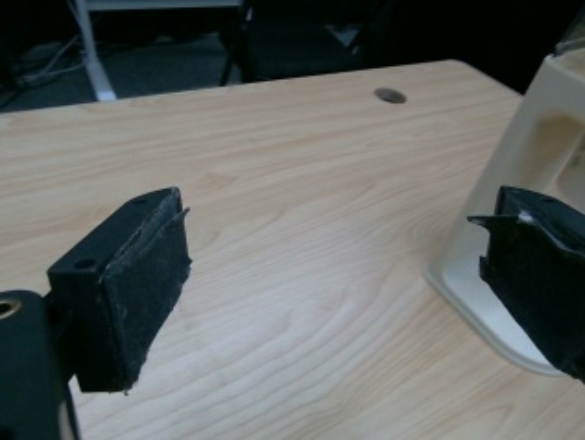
| 3D distance between point 115,198 and point 15,84 (cm) | 166 |
| point 473,361 observed depth (cm) | 29 |
| lens-to-point 115,198 distance (cm) | 36 |
| point 301,403 compared to point 506,276, nearer | point 506,276 |
